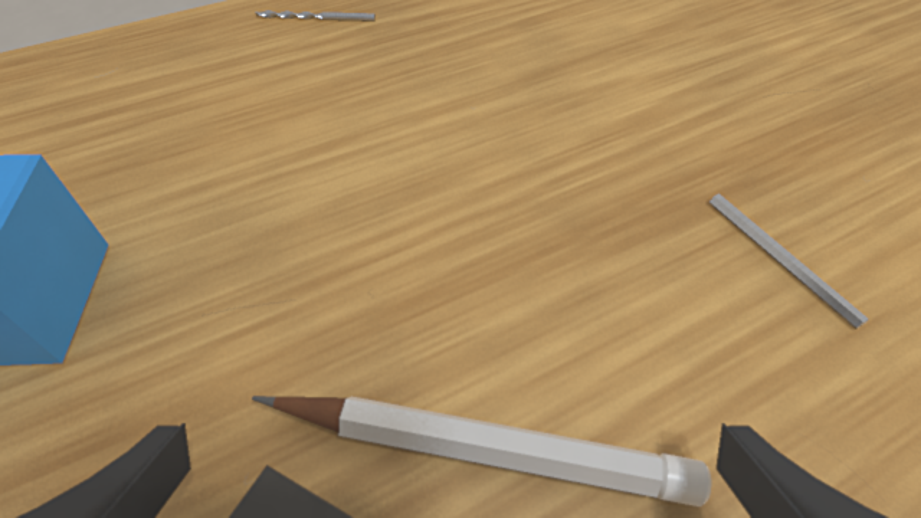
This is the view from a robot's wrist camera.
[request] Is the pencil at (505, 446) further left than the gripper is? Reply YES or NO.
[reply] NO.
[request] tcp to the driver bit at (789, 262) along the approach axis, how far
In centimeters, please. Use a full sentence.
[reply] The gripper's remaining advance to be level with the driver bit at (789, 262) is 5.7 cm.
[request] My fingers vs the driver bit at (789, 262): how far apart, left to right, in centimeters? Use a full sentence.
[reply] The lateral move that lines the hand up with the driver bit at (789, 262) is 9.7 cm right.
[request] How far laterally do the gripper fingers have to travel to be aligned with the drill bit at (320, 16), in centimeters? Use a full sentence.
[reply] With respect to the gripper tips, the lateral displacement of the drill bit at (320, 16) is 5.6 cm left.
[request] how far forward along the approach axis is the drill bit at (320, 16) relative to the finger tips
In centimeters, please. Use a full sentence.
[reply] The approach-axis offset between the TCP and the drill bit at (320, 16) is 15.3 cm.
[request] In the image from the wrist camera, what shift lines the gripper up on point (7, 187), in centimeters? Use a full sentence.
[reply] The in-plane displacement between the gripper axis and point (7, 187) amounts to 10.1 cm left and 4.9 cm up.
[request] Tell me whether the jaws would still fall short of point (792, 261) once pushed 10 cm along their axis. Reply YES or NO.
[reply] NO.
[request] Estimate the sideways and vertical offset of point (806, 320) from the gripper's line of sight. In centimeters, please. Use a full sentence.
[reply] The lateral and vertical move bringing the gripper in line with point (806, 320) is 9.8 cm right and 1.0 cm up.
